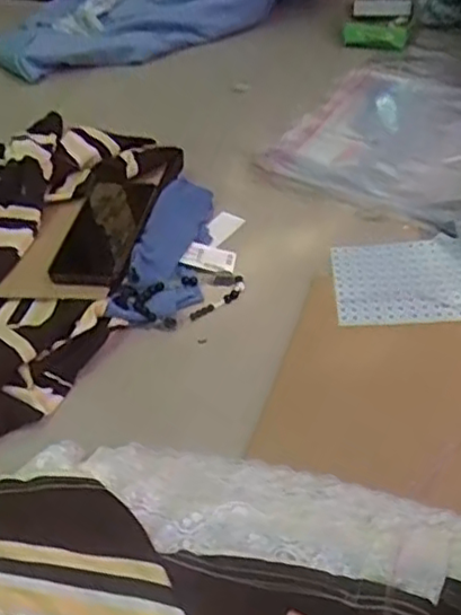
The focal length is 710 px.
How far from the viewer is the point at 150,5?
1.06 m

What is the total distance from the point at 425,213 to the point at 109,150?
374 mm

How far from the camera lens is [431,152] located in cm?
88.3

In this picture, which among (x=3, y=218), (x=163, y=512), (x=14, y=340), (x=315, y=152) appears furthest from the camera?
(x=315, y=152)

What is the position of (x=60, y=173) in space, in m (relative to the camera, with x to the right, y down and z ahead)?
(-0.194, -0.151, 0.851)

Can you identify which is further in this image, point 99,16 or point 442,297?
point 99,16

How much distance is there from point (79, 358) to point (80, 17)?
2.075 ft

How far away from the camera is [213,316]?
71.7cm

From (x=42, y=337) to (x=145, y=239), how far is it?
0.534 feet

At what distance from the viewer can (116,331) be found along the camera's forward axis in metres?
0.70

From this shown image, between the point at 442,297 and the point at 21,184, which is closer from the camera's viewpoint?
the point at 442,297

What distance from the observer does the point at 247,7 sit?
1.02 m

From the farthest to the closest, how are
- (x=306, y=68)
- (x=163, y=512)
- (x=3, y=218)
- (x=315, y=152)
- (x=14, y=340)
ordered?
1. (x=306, y=68)
2. (x=315, y=152)
3. (x=3, y=218)
4. (x=14, y=340)
5. (x=163, y=512)

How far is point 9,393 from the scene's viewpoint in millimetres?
642

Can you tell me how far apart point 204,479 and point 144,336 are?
182 millimetres

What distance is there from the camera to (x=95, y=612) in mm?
486

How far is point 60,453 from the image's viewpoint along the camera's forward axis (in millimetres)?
575

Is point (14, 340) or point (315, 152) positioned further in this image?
point (315, 152)

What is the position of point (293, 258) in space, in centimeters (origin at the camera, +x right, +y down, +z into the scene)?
(6.7, -5.0, 75.8)

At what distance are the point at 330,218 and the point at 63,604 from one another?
0.51 meters

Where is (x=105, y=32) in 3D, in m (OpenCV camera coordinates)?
(-0.176, -0.386, 1.076)

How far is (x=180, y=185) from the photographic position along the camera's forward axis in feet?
2.72

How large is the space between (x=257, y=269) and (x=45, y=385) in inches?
9.67
